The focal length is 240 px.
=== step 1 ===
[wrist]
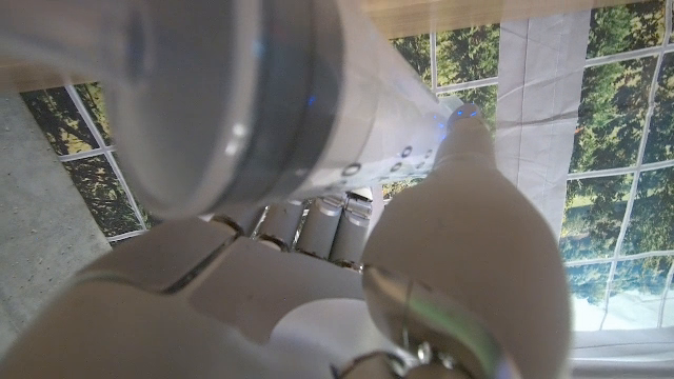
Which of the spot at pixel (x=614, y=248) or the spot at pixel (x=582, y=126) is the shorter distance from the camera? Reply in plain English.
Depth-wise, of the spot at pixel (x=614, y=248) and the spot at pixel (x=582, y=126), the nearer is the spot at pixel (x=582, y=126).

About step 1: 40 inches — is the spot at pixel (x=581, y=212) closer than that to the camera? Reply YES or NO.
YES.

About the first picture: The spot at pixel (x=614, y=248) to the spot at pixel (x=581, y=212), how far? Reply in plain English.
The distance separating the spot at pixel (x=614, y=248) and the spot at pixel (x=581, y=212) is roughly 5.0 inches.

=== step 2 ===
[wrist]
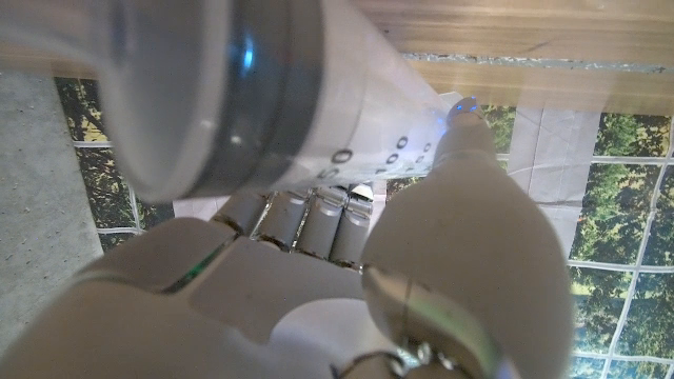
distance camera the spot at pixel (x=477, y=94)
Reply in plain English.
The spot at pixel (x=477, y=94) appears at a camera distance of 13.3 inches.

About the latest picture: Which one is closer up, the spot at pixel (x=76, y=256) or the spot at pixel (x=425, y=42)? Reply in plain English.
Of the spot at pixel (x=76, y=256) and the spot at pixel (x=425, y=42), the lower depth value goes to the spot at pixel (x=425, y=42).

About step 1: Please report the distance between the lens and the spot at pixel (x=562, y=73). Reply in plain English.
Looking through the camera, the spot at pixel (x=562, y=73) is about 16.9 inches away.

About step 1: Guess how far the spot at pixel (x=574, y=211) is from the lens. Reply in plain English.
The estimated depth of the spot at pixel (x=574, y=211) from the camera is 20.0 inches.

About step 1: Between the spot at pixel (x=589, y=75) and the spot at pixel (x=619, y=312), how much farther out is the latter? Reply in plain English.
The depth gap between the spot at pixel (x=589, y=75) and the farther spot at pixel (x=619, y=312) is 6.1 inches.

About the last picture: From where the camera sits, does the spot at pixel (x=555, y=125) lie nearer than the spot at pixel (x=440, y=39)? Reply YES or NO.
NO.

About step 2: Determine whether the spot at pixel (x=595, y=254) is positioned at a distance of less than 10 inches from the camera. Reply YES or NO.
NO.

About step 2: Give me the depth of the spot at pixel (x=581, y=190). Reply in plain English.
Looking through the camera, the spot at pixel (x=581, y=190) is about 17.9 inches away.

